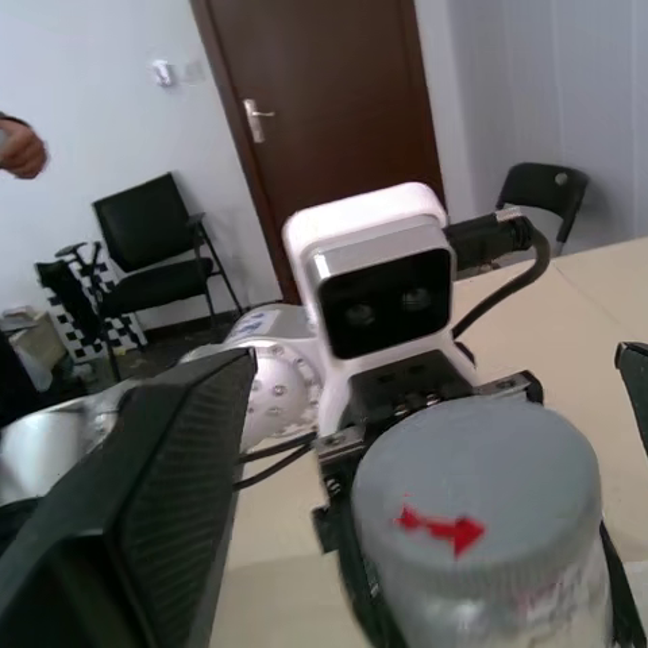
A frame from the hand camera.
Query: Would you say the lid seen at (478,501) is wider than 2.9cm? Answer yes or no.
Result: yes
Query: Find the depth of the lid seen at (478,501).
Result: 0.09m
